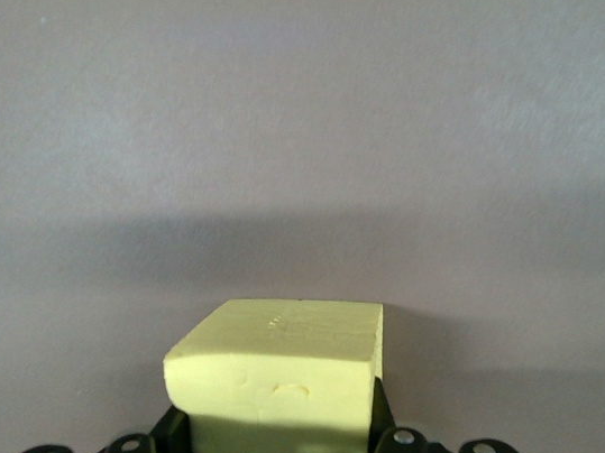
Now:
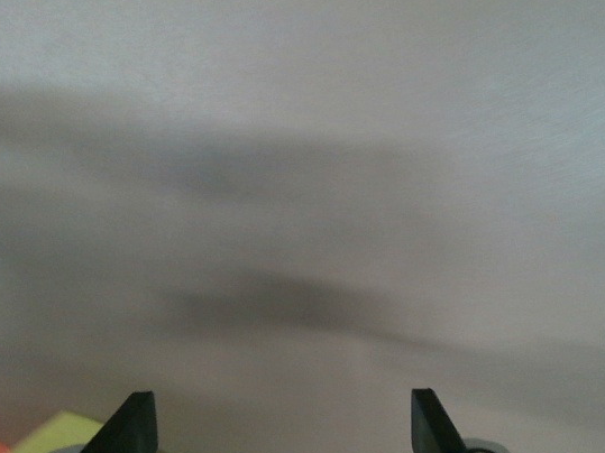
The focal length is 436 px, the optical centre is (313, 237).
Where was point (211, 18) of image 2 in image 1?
out of view
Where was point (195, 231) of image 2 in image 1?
[435, 76]
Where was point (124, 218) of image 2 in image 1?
[299, 93]
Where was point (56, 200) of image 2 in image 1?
[177, 101]
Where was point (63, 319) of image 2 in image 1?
[209, 301]
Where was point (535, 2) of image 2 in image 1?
out of view
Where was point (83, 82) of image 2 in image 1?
out of view
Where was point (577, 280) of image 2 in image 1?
out of view
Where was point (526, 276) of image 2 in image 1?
out of view
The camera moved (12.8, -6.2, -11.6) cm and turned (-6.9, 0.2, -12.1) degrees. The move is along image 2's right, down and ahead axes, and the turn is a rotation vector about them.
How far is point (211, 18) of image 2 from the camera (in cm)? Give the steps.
Same point in image 1: out of view, so can't triangulate
Depth by eye ≈ 23.6 cm
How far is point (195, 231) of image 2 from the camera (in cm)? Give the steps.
Same point in image 1: (435, 76)
Lens distortion: small
With the camera's turn undone = (435, 76) rotated by (6.9, -0.2, 12.1) degrees = (478, 45)
Shift in x = 478 - 195 = 283 px
Pixels from centre = 478 - 313 = 165 px
Depth = (focal length · move right - pixels from centre · move ahead) / shift = (436 · 12.8 - 165 · (-11.6)) / 283 = (5580.8 - (-1914)) / 283 = 7494.8 / 283 = 26.5 cm
